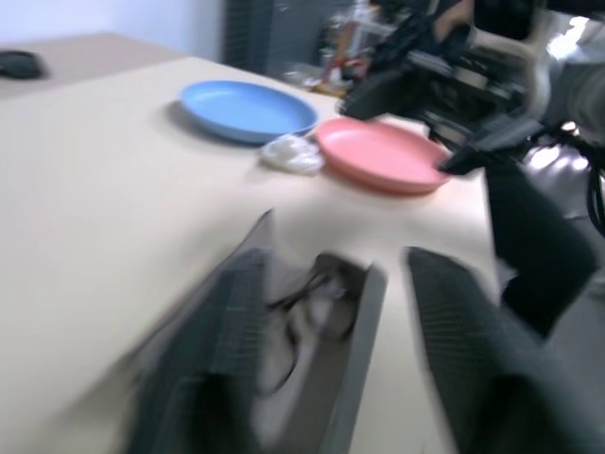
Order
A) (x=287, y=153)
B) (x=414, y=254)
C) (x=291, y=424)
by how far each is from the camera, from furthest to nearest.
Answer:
(x=287, y=153) → (x=291, y=424) → (x=414, y=254)

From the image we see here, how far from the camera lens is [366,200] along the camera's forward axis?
0.421 meters

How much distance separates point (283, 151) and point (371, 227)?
0.440 ft

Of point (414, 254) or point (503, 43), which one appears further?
point (503, 43)

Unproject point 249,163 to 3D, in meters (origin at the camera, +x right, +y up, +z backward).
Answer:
(-0.062, 0.079, -0.443)

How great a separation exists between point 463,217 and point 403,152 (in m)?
0.151

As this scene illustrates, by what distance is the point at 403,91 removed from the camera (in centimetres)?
23.7

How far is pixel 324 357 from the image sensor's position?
225 millimetres

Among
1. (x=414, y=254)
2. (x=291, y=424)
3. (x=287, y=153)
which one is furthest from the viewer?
(x=287, y=153)

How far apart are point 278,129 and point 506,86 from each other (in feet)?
1.173

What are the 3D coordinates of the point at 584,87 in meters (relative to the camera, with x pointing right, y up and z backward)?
(0.207, 0.104, -0.267)

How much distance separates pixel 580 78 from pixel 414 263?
270 mm

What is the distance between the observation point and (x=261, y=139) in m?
0.464

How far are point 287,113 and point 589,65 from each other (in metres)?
0.395

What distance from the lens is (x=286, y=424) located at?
0.194 meters

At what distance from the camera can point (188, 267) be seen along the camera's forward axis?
280mm

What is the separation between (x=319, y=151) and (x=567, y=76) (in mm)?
273

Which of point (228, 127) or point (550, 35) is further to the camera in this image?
point (228, 127)

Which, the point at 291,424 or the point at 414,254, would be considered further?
the point at 291,424

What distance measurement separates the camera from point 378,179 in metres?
0.431

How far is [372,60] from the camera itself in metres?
0.249

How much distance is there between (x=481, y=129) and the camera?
190 mm

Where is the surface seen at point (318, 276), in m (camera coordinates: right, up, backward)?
(0.012, -0.033, -0.264)
